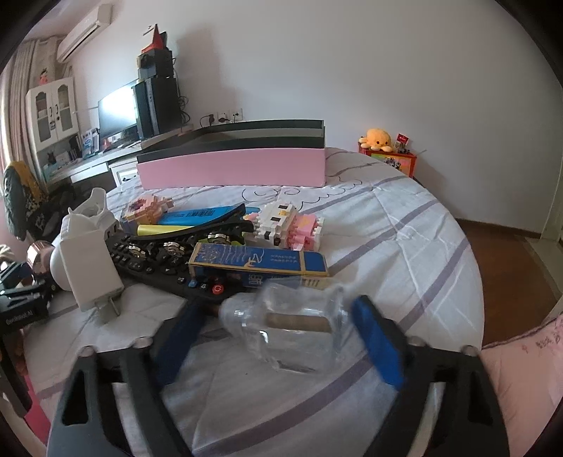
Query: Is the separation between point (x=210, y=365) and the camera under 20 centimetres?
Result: Yes
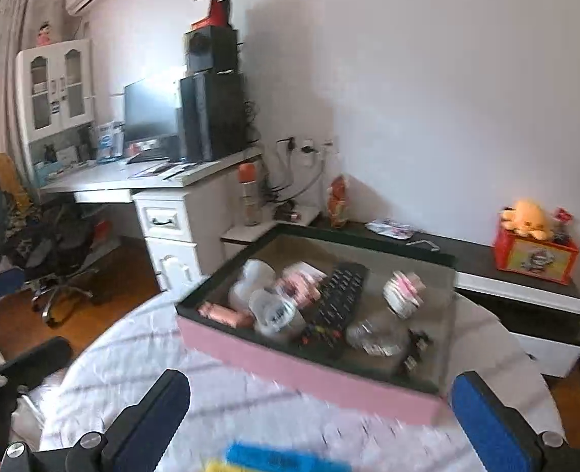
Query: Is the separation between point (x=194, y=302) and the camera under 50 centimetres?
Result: Yes
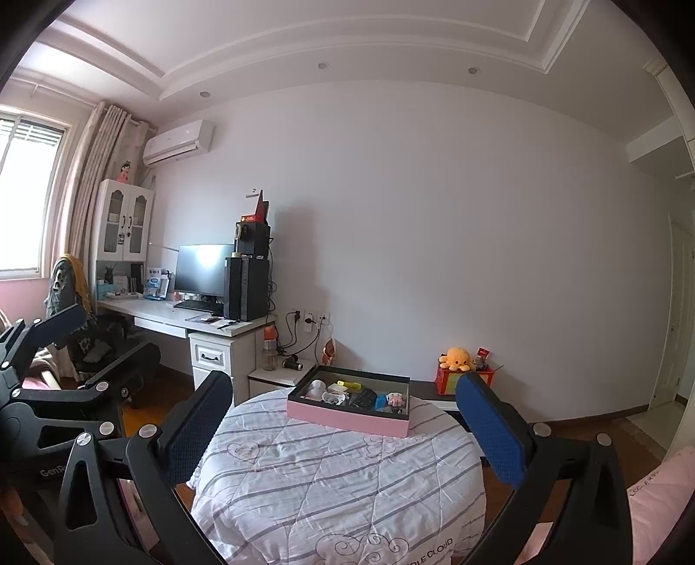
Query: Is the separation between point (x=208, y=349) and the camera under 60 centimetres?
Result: No
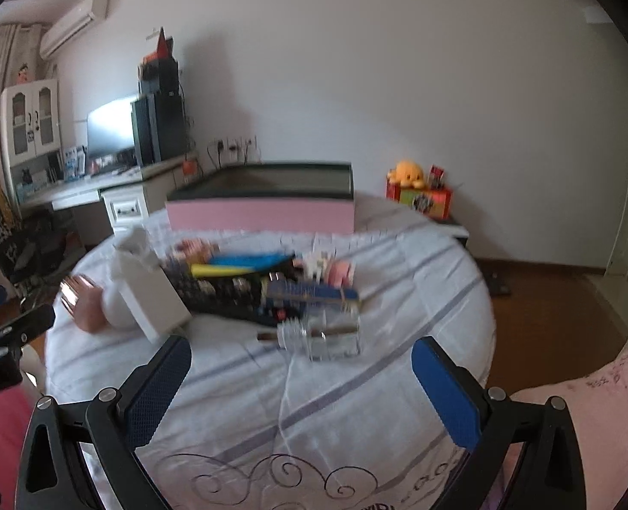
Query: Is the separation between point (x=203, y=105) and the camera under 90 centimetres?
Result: No
